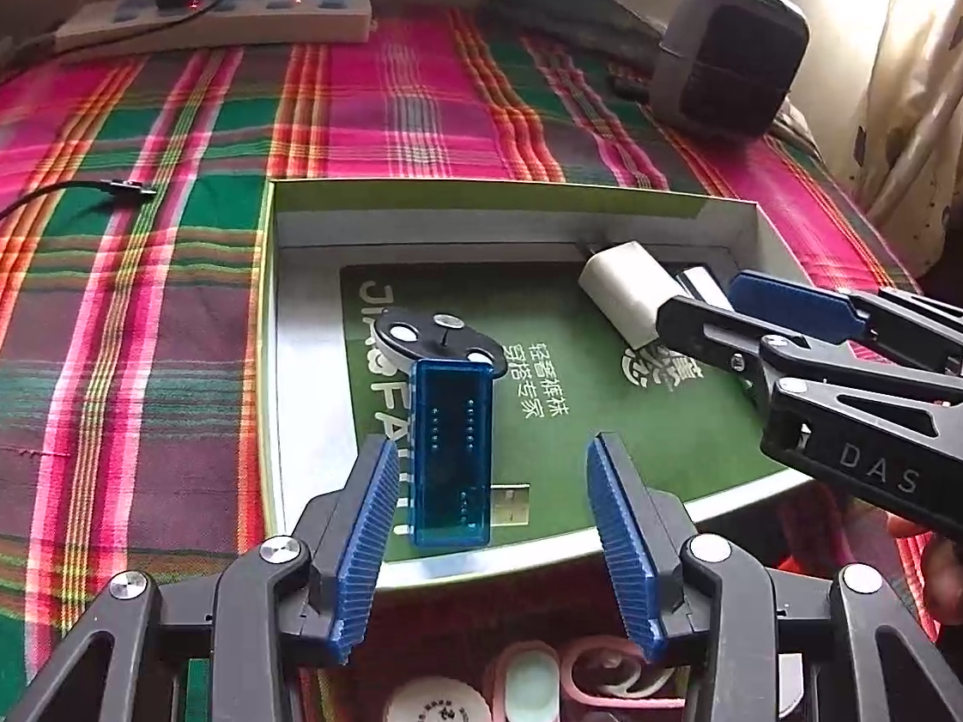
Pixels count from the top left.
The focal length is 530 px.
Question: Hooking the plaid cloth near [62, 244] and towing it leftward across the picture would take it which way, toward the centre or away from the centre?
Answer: away from the centre

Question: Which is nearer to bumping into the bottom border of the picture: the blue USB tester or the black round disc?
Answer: the blue USB tester

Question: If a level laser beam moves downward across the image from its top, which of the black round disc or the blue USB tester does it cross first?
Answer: the black round disc

